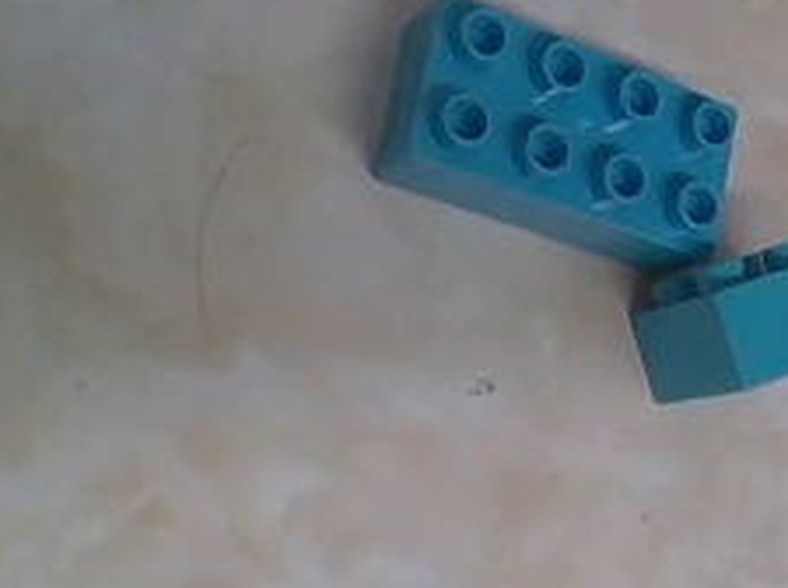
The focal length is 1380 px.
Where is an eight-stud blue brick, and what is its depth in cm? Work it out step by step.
Position in the image: (520, 124)
Opposite edges: (395, 78), (724, 198)
Size in the image = √((724 - 395)² + (198 - 78)²) = 350 px
Real size ≈ 6.5 cm
Distance from the camera = focal length × real size / size in the image = 1380 × 6.5 / 350 = 25.6 cm
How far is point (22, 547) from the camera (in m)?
0.224
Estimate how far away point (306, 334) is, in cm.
24.7
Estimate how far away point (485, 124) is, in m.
0.242
